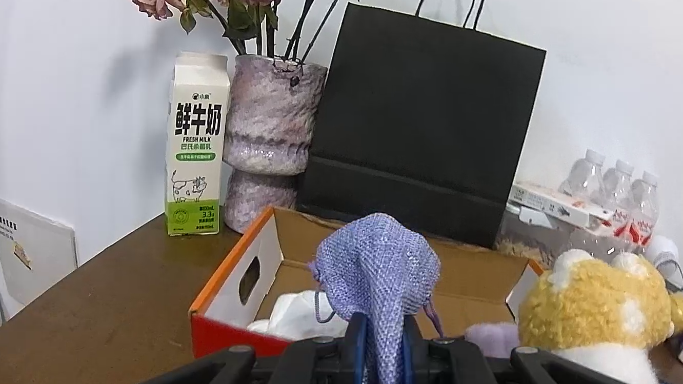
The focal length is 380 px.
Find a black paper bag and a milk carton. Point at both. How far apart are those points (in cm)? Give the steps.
Black paper bag: at (424, 114), depth: about 44.9 cm
Milk carton: at (199, 107), depth: about 41.3 cm
Offset across the image: about 27.5 cm
Depth offset = 44.9 - 41.3 = 3.6 cm
Straight-line distance = sqrt(offset across the image^2 + depth offset^2) = sqrt(27.5^2 + 3.6^2) = 27.7 cm
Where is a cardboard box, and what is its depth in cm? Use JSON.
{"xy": [267, 265], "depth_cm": 39.6}
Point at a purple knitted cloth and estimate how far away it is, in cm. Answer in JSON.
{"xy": [378, 269], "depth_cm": 15.9}
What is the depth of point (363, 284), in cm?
16.2
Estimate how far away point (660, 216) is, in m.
0.583
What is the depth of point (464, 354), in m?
0.093
